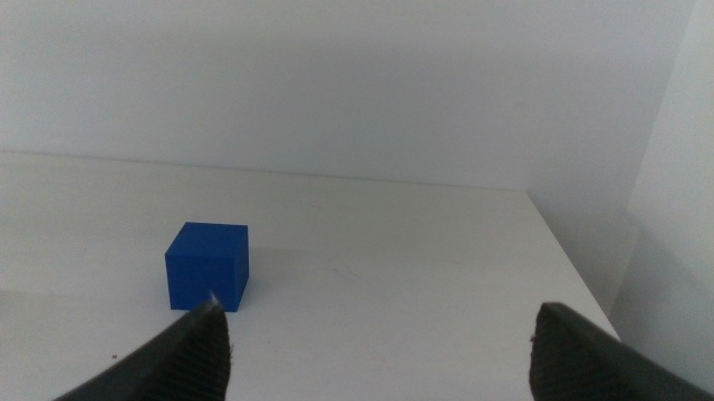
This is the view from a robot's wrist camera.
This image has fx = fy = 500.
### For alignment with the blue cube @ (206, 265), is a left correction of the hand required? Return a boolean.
true

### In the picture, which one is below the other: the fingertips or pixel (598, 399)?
pixel (598, 399)

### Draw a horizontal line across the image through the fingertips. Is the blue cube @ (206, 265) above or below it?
above

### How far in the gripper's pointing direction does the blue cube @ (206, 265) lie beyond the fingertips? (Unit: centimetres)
23.0

